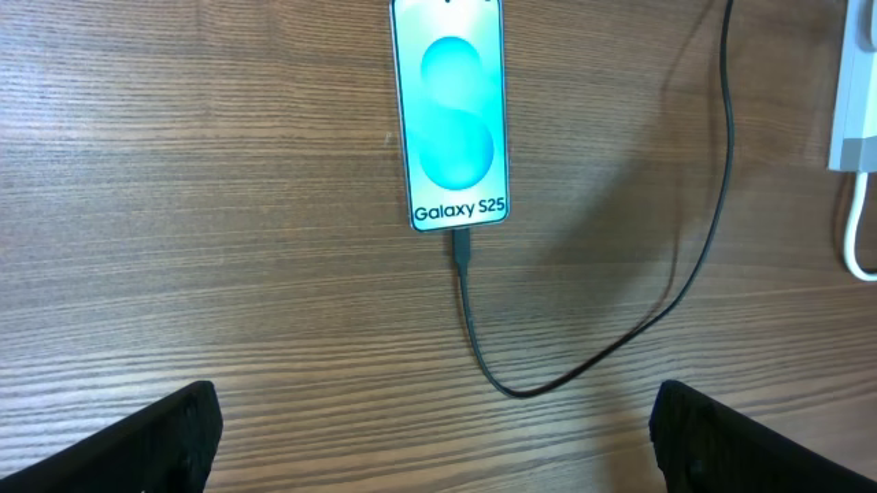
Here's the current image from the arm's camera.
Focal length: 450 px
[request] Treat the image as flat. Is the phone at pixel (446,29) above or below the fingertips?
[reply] Above
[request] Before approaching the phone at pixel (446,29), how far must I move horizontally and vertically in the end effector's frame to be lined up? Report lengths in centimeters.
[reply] Right: 0.4 cm and up: 7.3 cm
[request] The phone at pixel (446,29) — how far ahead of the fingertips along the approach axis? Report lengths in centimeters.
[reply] 23.2 cm
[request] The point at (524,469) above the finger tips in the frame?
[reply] No
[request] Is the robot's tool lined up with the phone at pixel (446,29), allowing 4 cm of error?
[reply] No
